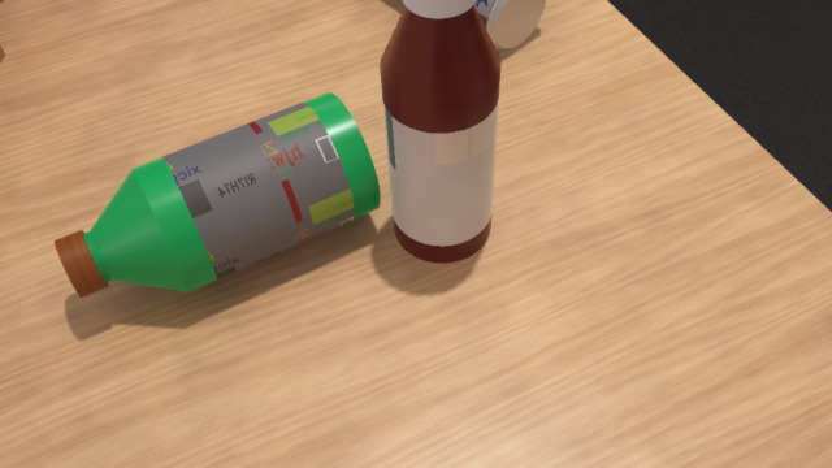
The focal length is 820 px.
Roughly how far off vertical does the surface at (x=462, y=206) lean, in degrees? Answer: 0
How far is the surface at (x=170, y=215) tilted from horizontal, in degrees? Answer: 34
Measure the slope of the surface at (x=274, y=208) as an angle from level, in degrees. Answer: 62
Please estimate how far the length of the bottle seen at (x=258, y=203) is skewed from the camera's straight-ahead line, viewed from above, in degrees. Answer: 64
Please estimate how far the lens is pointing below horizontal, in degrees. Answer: 52
